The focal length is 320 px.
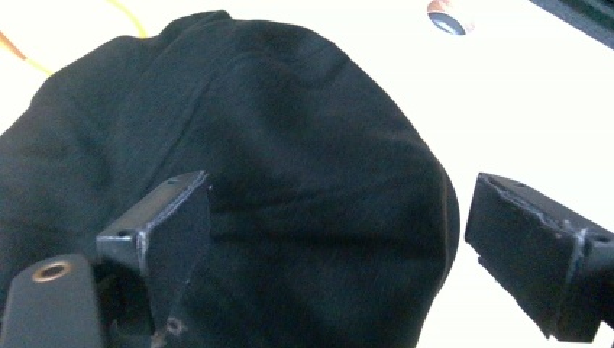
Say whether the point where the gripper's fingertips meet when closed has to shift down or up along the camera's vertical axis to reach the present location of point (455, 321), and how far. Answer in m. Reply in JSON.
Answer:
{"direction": "down", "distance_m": 0.087}

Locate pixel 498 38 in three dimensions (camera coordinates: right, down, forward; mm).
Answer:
(190, -134, 309)

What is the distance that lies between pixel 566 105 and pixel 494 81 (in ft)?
0.231

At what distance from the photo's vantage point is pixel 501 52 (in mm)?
302

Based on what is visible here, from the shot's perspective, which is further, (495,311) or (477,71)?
(477,71)

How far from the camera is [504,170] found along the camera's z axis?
0.819ft

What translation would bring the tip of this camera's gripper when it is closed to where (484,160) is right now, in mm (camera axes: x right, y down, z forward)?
(134, -17, 139)

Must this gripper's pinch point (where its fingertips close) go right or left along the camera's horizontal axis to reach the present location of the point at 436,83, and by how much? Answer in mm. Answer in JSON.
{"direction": "right", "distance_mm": 106}

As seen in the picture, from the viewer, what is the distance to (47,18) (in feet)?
0.804

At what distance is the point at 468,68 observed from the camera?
0.288 meters

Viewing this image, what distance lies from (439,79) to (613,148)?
0.162 meters

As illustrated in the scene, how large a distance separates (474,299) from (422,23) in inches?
9.71

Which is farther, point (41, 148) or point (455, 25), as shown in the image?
point (455, 25)

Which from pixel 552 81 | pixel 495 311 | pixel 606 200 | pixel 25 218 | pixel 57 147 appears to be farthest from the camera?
pixel 552 81

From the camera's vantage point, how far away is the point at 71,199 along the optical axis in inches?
5.91

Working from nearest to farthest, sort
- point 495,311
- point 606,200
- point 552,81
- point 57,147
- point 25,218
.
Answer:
point 25,218 < point 57,147 < point 495,311 < point 606,200 < point 552,81

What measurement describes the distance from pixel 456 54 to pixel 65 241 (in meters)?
0.325

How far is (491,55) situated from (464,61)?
0.107ft

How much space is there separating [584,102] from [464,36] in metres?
0.125

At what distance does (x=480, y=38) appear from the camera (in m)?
0.305

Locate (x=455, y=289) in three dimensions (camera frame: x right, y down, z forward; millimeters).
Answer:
(98, 76, 206)

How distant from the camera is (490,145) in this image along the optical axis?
0.257 meters

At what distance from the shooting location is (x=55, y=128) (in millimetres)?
164

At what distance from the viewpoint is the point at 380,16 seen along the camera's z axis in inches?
11.74

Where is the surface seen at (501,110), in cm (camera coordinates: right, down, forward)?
(17.1, -5.5, 27.4)

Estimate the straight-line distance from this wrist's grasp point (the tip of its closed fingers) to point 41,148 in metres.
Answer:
0.152
